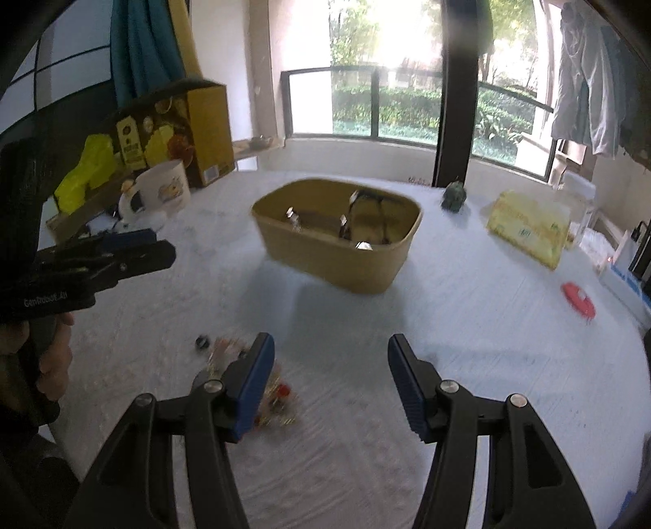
Q: Could you work out the distance between the spot at (x=444, y=334) and the spot at (x=505, y=278), in mm? Number only.
A: 117
Q: Camera distance of the spot at (x=190, y=178), in mm? Number only.
A: 443
Q: Determine whether the spot at (x=444, y=334) is positioned farther from the camera than the spot at (x=137, y=188).
A: Nope
Q: Estimate the extra distance from the camera to the spot at (x=520, y=238) compared with the spot at (x=437, y=333). Measure in mm. Number only.
A: 69
Q: I'd like the distance from the camera to the spot at (x=505, y=278). Measure in mm. Number only.
A: 224
Q: Let me know the depth of the spot at (x=307, y=348). Measure in mm. Number only.
A: 182
